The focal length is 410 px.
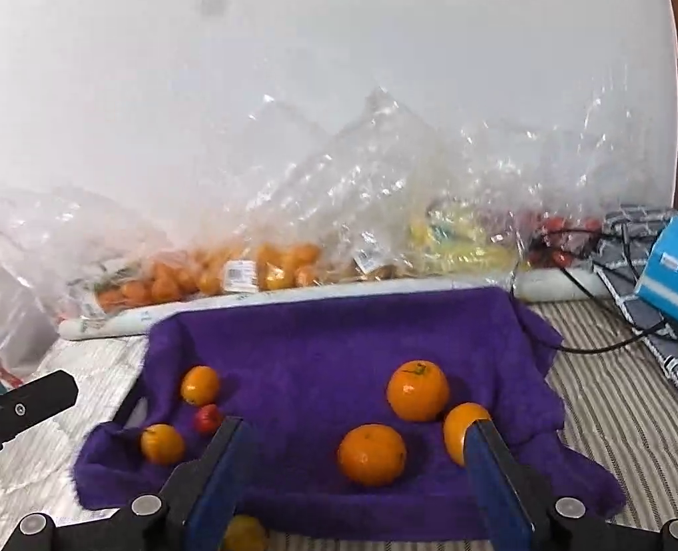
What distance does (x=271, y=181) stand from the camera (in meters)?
0.47

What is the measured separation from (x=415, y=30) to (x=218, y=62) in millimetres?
242

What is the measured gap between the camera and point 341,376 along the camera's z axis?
0.34 meters

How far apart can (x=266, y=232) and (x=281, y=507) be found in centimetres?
34.1

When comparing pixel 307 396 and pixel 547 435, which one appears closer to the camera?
pixel 547 435

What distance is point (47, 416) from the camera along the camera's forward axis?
146 millimetres

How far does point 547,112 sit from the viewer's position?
1.482 feet

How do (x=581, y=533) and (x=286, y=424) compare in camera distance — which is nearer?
(x=581, y=533)

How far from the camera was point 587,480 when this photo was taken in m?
0.18

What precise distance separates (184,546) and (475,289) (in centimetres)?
33.0

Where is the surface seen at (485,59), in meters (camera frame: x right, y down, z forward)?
(0.174, -0.269, 0.431)

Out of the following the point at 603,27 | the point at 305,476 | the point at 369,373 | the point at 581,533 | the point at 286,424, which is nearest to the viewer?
the point at 581,533

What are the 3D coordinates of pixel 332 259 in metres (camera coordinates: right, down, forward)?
(-0.008, -0.018, 0.449)

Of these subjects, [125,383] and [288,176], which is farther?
[288,176]

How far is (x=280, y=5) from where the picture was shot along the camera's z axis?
16.46 inches

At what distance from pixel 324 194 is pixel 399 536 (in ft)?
1.21

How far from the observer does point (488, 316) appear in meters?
0.33

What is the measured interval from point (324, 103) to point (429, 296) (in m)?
0.28

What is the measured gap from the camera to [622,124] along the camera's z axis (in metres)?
0.39

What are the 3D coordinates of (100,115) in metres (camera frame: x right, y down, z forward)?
(-0.343, -0.239, 0.488)

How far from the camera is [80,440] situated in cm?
32.2

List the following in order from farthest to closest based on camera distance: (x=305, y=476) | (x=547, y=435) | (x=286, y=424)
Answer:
(x=286, y=424)
(x=305, y=476)
(x=547, y=435)

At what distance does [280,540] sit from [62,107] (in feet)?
2.07
